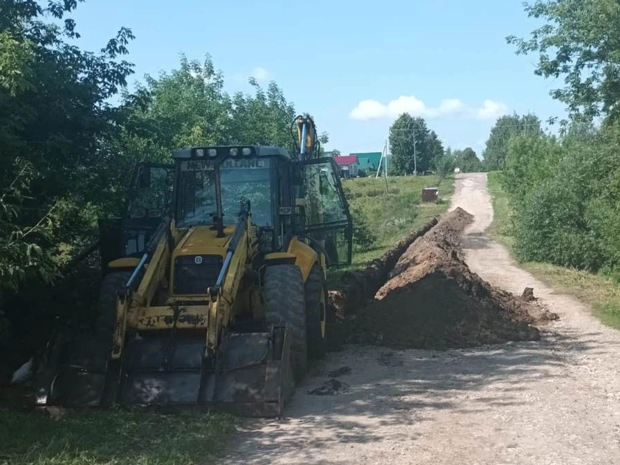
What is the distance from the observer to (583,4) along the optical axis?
68.5 ft

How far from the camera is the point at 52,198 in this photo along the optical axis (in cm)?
1054

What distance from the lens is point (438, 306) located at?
43.1 feet

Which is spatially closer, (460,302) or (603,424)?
(603,424)

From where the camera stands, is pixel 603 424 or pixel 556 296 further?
pixel 556 296

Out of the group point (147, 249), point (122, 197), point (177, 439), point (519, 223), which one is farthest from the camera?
point (519, 223)

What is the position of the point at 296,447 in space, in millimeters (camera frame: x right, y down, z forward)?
(-125, 1930, 7094)

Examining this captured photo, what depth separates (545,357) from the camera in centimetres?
1118

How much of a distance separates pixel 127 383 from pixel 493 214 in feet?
154

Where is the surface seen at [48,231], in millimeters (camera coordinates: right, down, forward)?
(-2455, -10, 7524)

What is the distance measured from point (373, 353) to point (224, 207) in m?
3.19

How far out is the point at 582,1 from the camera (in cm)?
2108

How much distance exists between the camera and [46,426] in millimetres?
7367

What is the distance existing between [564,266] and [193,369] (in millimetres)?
18468

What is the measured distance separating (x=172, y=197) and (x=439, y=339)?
4.67 m

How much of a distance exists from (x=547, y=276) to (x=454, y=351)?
11.3 metres

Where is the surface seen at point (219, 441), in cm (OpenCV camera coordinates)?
(-81, 188, 712)

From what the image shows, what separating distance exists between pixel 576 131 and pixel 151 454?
23.2m

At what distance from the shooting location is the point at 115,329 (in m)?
8.42

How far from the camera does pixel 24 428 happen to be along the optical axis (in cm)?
722

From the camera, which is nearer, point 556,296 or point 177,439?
point 177,439

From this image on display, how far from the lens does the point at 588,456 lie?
669 centimetres

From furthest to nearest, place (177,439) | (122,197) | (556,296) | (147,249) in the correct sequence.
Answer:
(556,296) > (122,197) > (147,249) > (177,439)
